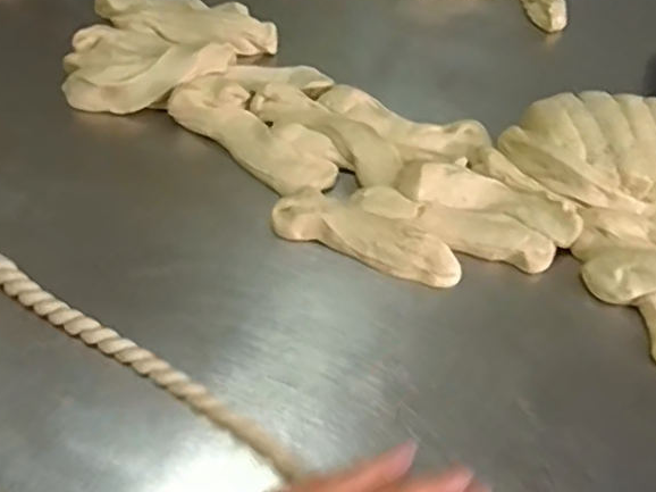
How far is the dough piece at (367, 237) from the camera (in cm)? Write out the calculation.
Opposite edges: (273, 206), (461, 272)
True span: about 14.6 cm
Apparent span = sqrt((461 - 273)^2 + (272 - 206)^2) = 199 px
Focal length: about 690 px
Distance = focal length * true span / apparent span = 690 * 14.6 / 199 = 50.6 cm
